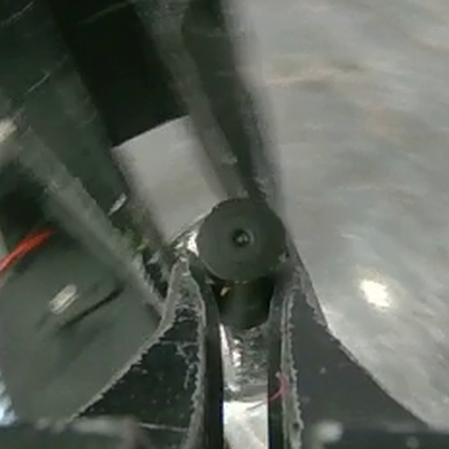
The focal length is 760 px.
Side to side, the width of the dark round cap at <241, 236> is about 14 millimetres.
